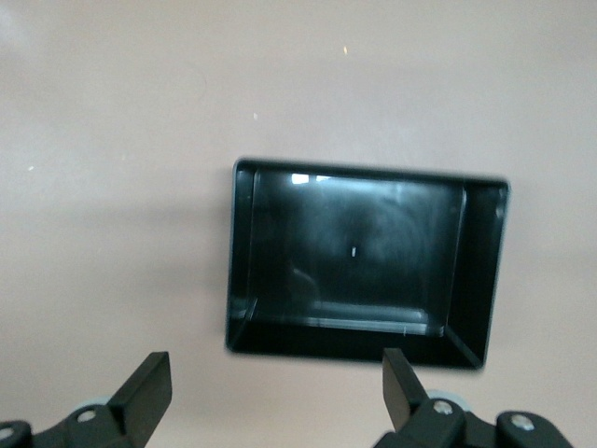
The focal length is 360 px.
Determine whether the spot at (340, 175) is positioned at a distance of less than 90 centimeters from the camera. True or false?
=> True.
camera to the spot at (34, 301) distance pls
=> Approximately 53.8 centimeters.
What is the distance between the camera and the spot at (559, 371)?
=> About 53.9 centimeters.
Guess how far the spot at (48, 37) is from the lens.
=> Estimated at 49.3 centimeters.
Estimate how far from the lens the spot at (420, 213) is.
=> That's 51.4 centimeters.
Compute the depth of the spot at (139, 31) in camera coordinates.
=> The depth is 49.0 centimeters.
